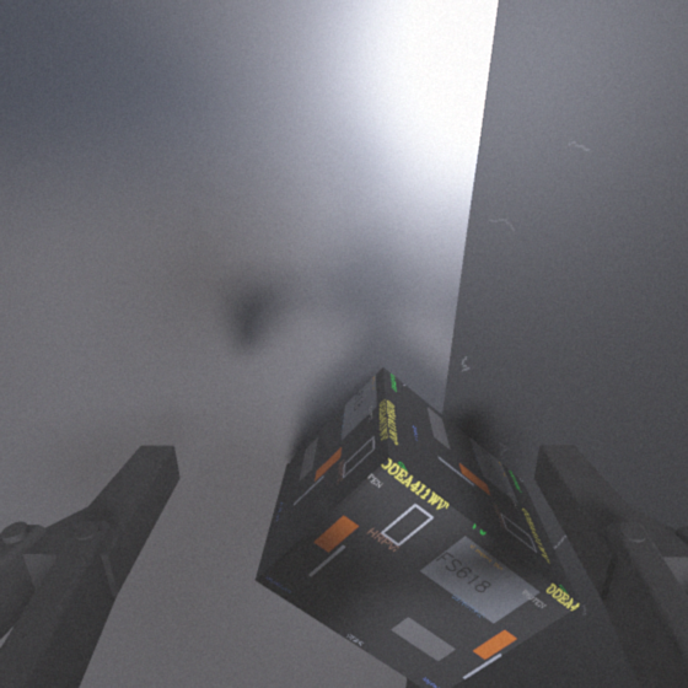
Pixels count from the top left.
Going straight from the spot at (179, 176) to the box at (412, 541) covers 12.8 centimetres.
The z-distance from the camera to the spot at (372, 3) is 12.7 centimetres.
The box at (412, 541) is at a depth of 12.4 centimetres.
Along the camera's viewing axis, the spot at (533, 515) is 16.0 centimetres out.
